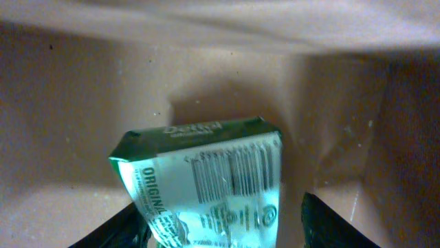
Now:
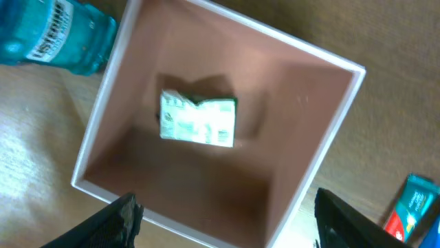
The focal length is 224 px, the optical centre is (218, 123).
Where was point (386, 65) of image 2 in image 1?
out of view
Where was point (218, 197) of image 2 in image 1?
out of view
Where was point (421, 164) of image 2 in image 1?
out of view
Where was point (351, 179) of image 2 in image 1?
out of view
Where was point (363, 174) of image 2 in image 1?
out of view
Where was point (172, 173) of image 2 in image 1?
out of view
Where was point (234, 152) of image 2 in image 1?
out of view
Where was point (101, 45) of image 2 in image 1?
out of view
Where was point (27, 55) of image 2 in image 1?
out of view
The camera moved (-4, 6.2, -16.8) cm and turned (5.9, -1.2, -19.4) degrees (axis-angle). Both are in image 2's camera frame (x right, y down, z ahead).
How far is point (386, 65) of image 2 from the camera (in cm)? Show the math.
In image 1: out of view, so can't triangulate
Depth ≈ 25.5 cm
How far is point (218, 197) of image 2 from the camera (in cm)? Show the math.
In image 1: out of view, so can't triangulate
Depth ≈ 29.0 cm
